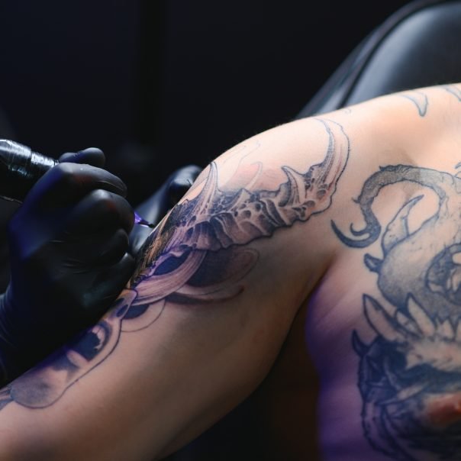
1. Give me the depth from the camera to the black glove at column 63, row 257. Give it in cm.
70.7 cm.
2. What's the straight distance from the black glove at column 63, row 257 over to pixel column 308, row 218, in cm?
16.3 cm.
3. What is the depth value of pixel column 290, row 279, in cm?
68.1 cm.
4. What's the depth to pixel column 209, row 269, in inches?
26.7 in.
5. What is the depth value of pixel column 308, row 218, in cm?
68.2 cm.
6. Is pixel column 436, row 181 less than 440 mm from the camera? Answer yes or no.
No.
